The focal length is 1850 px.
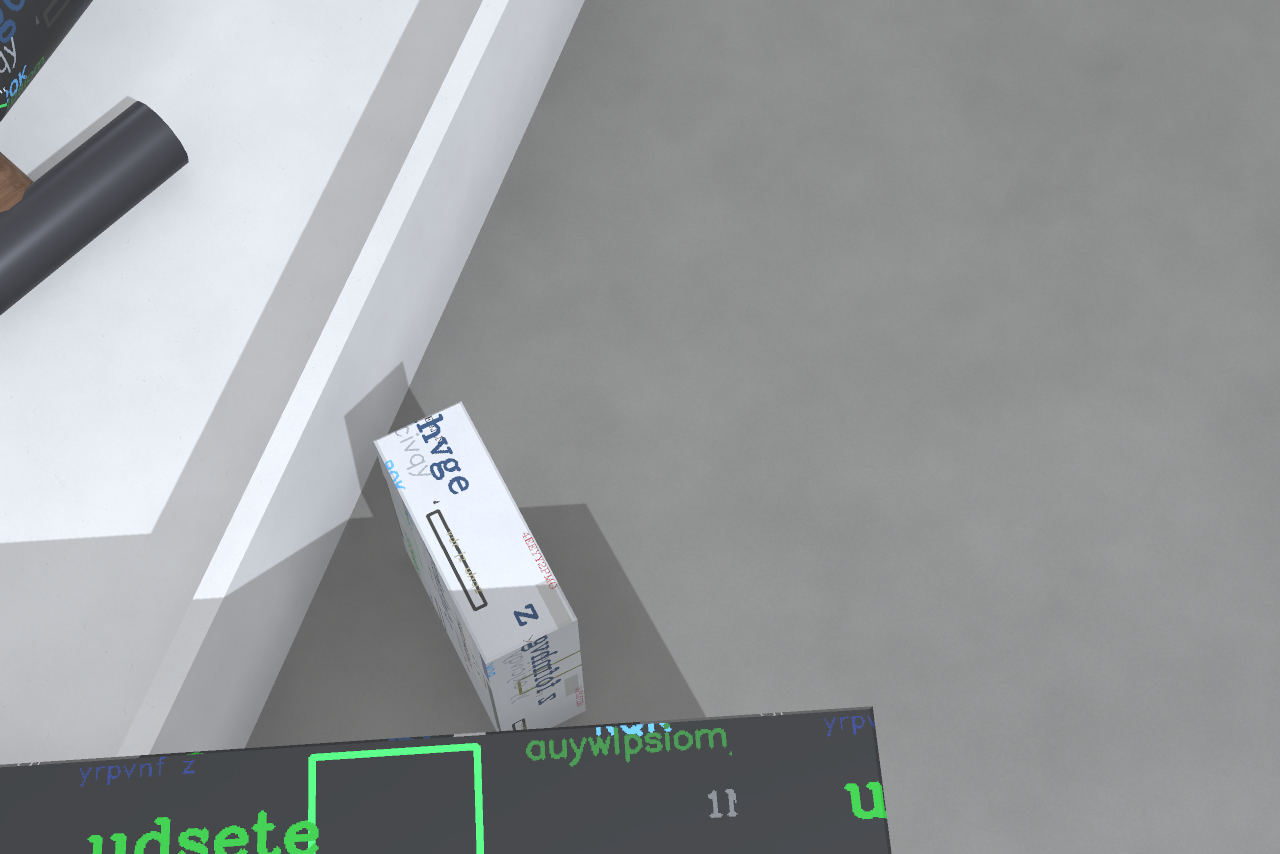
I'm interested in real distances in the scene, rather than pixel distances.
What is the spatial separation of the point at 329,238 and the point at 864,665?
23.1 centimetres

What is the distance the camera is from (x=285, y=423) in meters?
0.52

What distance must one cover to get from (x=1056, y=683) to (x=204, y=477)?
27.5cm

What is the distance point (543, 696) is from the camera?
0.53 meters

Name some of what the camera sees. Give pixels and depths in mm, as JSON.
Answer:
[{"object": "box", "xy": [484, 572], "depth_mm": 495}]

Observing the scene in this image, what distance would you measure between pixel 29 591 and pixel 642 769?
0.28 m

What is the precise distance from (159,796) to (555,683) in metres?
0.17

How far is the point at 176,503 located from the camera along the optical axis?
59.0 centimetres

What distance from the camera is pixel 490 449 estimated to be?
0.60 meters

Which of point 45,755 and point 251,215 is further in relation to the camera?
point 251,215

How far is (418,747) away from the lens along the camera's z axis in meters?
0.38

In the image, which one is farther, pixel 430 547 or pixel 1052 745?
pixel 1052 745

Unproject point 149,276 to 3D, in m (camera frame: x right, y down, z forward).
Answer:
(-0.166, -0.051, 0.626)

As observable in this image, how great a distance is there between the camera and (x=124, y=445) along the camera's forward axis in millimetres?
598

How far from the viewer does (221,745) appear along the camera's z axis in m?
0.54

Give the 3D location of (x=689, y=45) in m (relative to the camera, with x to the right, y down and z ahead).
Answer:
(0.018, -0.138, 0.672)

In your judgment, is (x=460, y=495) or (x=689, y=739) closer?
(x=689, y=739)

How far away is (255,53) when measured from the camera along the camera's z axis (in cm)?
66.7
